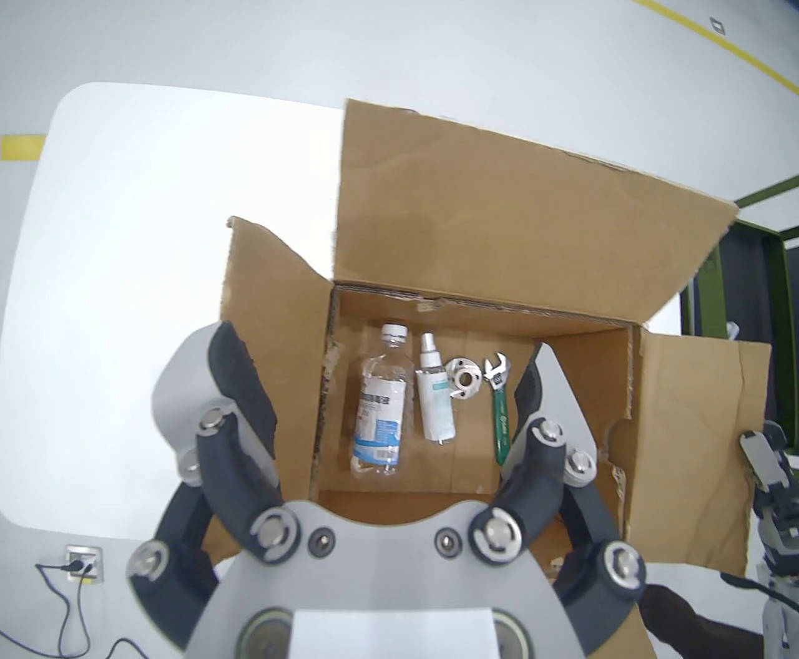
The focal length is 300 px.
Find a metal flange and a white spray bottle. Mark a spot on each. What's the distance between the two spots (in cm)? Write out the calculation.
Metal flange: at (463, 378), depth ≈ 40.9 cm
White spray bottle: at (434, 400), depth ≈ 36.8 cm
Difference in the image plane ≈ 5.0 cm
Depth difference = 40.9 - 36.8 = 4.1 cm
Total distance = √(difference in the image plane² + depth difference²) = √(5.0² + 4.1²) = 6.5 cm
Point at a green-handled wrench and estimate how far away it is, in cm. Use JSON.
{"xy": [499, 412], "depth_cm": 40.9}
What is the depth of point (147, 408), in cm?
34.8
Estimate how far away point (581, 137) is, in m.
1.268
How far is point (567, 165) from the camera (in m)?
0.169
